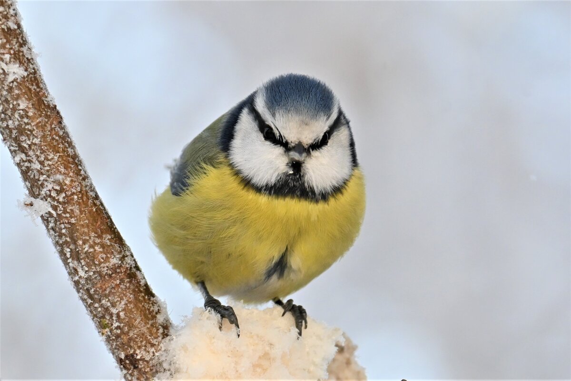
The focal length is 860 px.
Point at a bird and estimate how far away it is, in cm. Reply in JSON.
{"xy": [263, 198], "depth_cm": 22.3}
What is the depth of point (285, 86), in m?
0.23
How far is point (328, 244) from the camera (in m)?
0.23
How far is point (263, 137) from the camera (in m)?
0.23
